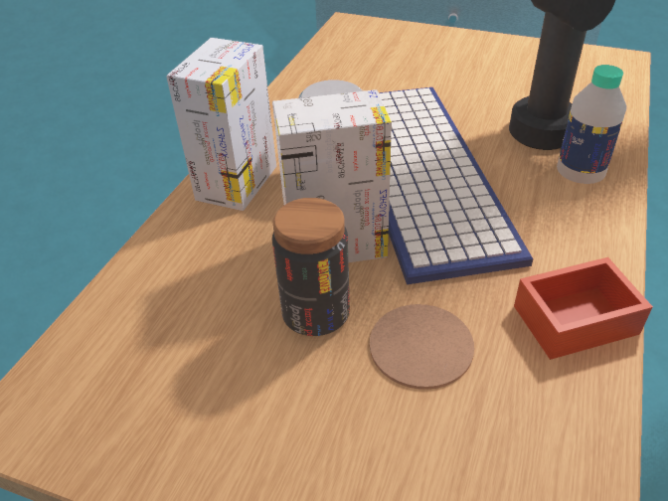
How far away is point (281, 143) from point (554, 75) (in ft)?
1.236

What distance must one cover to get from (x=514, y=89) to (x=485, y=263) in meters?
0.384

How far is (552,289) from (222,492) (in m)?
0.342

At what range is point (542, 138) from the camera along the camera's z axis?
776mm

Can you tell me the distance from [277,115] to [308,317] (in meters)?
0.179

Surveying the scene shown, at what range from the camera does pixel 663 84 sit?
2.364 meters

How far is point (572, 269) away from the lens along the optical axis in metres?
0.582

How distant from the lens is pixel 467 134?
0.822 metres

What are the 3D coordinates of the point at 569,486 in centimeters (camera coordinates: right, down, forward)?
(17.5, 17.6, 46.9)

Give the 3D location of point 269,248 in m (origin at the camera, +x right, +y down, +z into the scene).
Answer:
(-0.068, -0.003, 0.674)

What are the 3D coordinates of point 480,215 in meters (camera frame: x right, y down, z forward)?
(0.157, -0.038, 0.676)

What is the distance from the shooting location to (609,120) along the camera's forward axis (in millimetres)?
680

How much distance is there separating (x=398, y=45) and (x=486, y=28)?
40.69 inches

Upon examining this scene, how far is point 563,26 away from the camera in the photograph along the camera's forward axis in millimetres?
699

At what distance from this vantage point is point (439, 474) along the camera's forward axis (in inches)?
18.89

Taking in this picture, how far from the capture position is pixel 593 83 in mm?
677

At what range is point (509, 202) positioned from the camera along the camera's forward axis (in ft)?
2.352

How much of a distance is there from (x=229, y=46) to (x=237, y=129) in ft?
0.301
